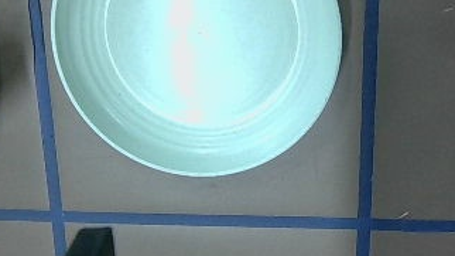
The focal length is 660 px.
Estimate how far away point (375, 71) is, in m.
0.466
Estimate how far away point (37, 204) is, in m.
0.516
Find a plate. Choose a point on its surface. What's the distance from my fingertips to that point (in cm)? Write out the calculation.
Where the fingertips would meet: at (313, 237), depth ≈ 15.9 cm
Plate: at (195, 28), depth ≈ 46.1 cm
Ahead = object depth − fingertip depth = 46.1 − 15.9 = 30.2 cm
Right of the fingertips ≈ -6.0 cm
Down from the fingertips ≈ -7.2 cm
Straight-line distance = √(ahead² + right² + down²) = √(30.2² + (-6.0)² + (-7.2)²) = 31.6 cm
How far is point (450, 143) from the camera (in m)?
0.477
